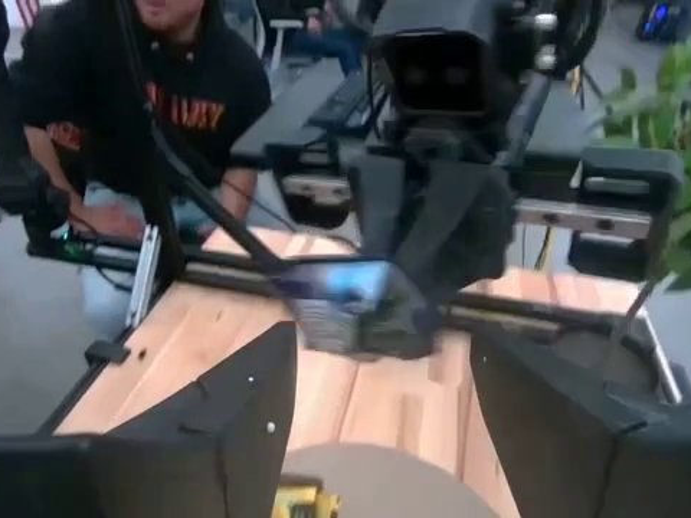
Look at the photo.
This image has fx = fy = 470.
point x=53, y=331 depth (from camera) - 176.0 cm
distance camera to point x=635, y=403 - 6.7 cm
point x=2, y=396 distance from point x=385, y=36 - 184.9 cm
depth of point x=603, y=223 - 18.5 cm
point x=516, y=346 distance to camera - 8.9 cm
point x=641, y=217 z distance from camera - 17.5 cm
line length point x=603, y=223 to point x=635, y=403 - 13.8 cm
